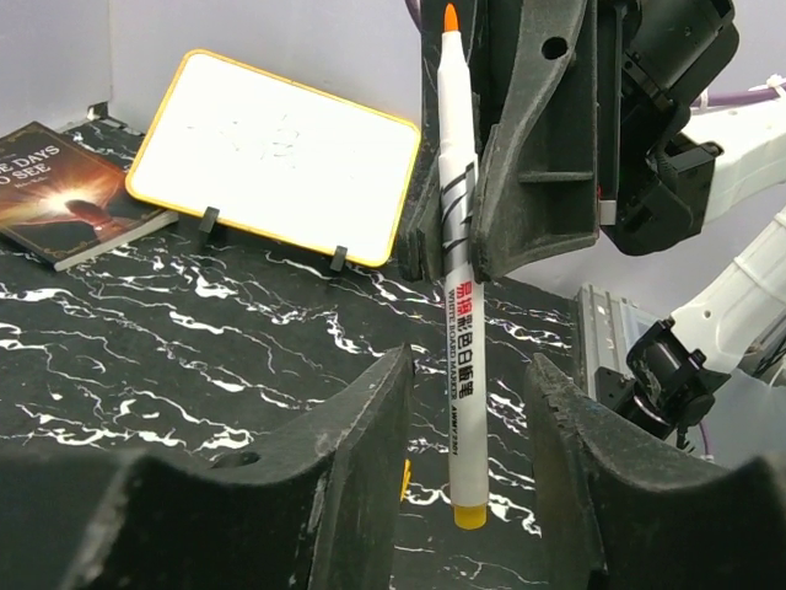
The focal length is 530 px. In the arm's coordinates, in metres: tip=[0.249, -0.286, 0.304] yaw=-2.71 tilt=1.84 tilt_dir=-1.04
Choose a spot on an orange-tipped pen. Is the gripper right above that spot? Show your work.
Orange-tipped pen: at (448, 25)
Spot straight below the gripper: (466, 366)
Gap right in the image: about -0.033 m
Gap up in the image: about 0.065 m
Image right, in the arm's axes = (cos(yaw), sin(yaw)) = (cos(-2.71), sin(-2.71)) = (-0.908, -0.418)
Image up, in the arm's axes = (-sin(yaw), cos(yaw)) = (0.418, -0.908)
Move = gap right * image right + gap up * image up = -0.033 * (-0.908, -0.418) + 0.065 * (0.418, -0.908) = (0.057, -0.045) m
Goal = tip + move = (0.249, -0.286) + (0.057, -0.045) = (0.306, -0.331) m
Distance to move = sqrt(0.057^2 + (-0.045)^2) = 0.073 m
Lined up (within 0.02 m)? 0.073 >= 0.02, so no
